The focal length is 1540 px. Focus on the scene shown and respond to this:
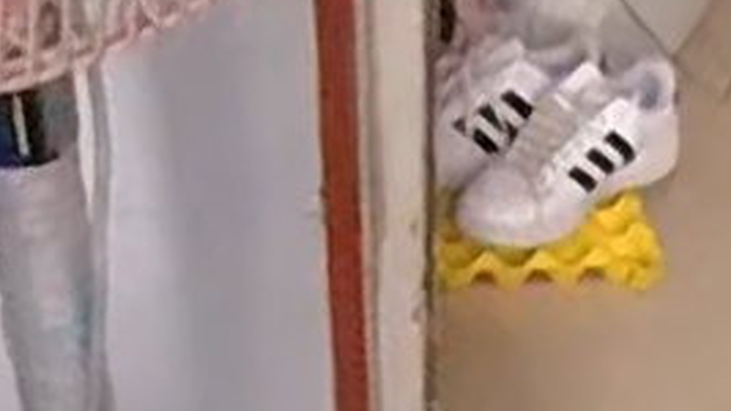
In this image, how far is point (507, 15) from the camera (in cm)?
171.4

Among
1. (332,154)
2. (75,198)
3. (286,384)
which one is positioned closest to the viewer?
(75,198)

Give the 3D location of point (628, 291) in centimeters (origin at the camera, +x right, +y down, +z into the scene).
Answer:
(24.2, 7.9, 141.3)

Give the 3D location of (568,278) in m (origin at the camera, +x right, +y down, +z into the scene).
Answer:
(0.184, 0.066, 1.394)

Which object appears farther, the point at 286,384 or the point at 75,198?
the point at 286,384

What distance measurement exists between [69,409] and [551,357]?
768 mm

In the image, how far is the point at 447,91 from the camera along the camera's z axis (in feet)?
4.784

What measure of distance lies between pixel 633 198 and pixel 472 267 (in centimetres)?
18.4

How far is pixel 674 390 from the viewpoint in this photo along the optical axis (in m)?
1.386

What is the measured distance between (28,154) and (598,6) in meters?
1.172

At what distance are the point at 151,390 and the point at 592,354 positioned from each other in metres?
0.480

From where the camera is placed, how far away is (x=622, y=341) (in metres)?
1.396

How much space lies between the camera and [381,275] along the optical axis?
3.198ft

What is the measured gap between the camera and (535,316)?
1.385 meters

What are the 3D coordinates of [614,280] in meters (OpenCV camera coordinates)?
(0.228, 0.069, 1.405)

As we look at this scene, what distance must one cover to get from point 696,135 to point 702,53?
221 millimetres

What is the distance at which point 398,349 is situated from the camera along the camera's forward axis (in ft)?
3.309

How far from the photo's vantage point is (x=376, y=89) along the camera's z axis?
913mm

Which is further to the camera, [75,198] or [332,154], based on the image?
[332,154]

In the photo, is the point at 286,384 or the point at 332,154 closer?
the point at 332,154

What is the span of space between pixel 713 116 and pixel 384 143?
88.6 centimetres

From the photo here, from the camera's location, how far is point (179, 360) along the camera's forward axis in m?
1.069

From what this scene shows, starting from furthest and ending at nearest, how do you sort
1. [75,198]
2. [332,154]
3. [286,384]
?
[286,384]
[332,154]
[75,198]
